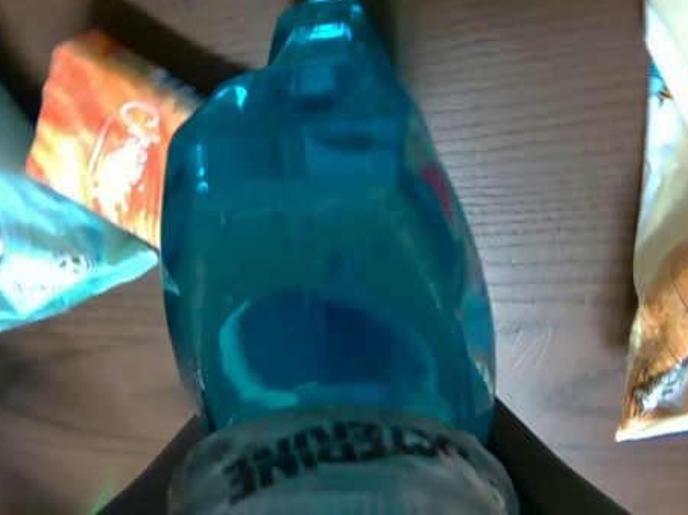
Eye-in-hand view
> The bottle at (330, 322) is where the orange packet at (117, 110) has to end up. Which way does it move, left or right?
right
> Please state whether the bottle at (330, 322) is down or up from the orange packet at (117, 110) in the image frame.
down
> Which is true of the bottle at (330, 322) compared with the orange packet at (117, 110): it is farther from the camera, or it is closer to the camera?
closer
